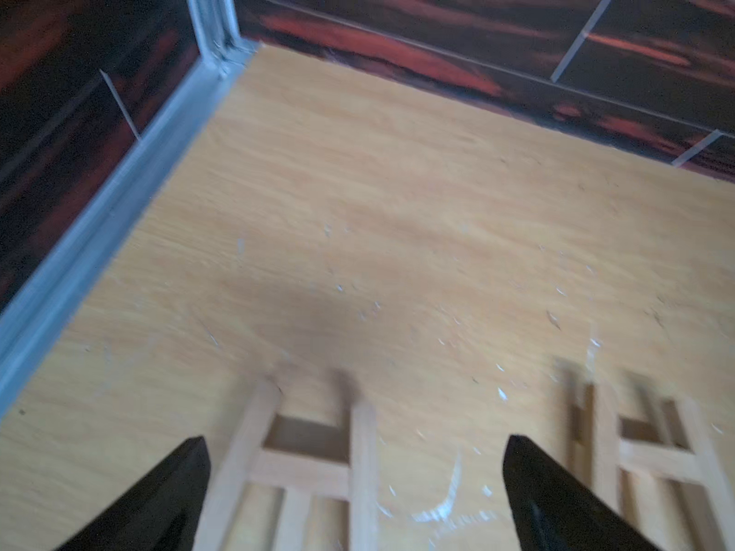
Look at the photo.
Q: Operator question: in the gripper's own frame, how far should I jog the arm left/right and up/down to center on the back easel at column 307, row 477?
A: left by 2.7 cm, then down by 10.8 cm
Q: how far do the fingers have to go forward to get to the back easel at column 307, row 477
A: 6.1 cm
